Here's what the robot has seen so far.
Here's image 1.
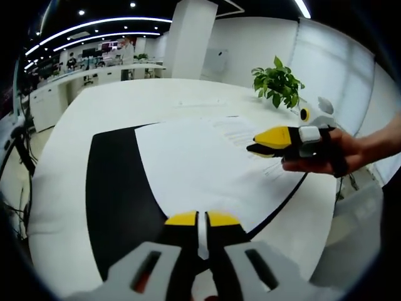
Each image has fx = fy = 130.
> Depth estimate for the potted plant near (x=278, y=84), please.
About 26.8 inches
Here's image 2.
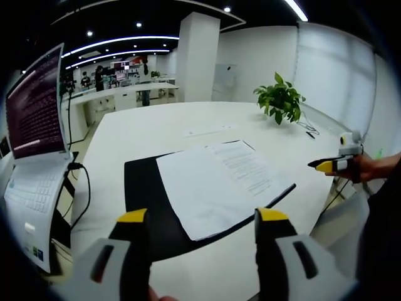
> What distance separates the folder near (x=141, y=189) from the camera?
About 12.3 inches
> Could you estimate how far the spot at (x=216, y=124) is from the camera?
About 28.1 inches
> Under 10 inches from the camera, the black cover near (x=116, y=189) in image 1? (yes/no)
Yes
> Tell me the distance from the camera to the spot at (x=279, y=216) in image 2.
About 3.1 inches
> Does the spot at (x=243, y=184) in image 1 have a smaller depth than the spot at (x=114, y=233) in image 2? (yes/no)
No
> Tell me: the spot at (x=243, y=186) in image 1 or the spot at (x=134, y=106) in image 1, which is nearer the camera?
The spot at (x=243, y=186) in image 1
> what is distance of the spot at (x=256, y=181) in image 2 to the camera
About 14.2 inches
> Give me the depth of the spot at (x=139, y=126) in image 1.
About 11.9 inches
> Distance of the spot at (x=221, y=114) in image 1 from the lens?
About 18.0 inches
